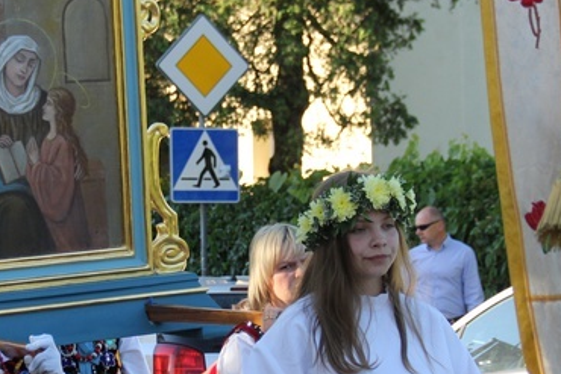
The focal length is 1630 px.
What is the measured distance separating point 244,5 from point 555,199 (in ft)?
64.0

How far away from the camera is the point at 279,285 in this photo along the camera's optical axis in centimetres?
620

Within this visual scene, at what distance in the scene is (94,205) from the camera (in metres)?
5.08

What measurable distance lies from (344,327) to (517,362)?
4293mm

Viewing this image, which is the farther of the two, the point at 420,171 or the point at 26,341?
the point at 420,171

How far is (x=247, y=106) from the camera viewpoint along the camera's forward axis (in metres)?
23.3

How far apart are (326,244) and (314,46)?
1912 centimetres

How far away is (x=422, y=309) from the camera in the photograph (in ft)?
15.1

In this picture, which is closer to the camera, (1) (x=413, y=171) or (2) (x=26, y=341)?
(2) (x=26, y=341)

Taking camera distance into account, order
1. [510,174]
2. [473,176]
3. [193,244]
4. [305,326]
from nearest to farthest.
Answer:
[510,174] → [305,326] → [473,176] → [193,244]

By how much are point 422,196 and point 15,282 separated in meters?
11.1

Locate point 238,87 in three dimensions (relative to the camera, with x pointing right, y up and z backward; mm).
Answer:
(-595, 1424, -23257)

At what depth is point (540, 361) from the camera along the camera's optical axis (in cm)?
318

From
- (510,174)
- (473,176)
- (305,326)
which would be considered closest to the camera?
(510,174)

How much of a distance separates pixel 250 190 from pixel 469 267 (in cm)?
711

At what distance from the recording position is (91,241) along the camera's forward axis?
199 inches

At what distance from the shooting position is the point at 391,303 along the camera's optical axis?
14.9 feet

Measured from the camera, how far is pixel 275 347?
4418 mm

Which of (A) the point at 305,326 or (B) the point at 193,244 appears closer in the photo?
(A) the point at 305,326

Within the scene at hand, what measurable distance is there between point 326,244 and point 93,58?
102cm

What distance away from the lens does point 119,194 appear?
5117 millimetres

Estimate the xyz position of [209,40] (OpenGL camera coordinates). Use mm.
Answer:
(-485, 1010, -11220)

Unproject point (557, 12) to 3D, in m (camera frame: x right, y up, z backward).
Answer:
(0.53, 0.33, -3.16)
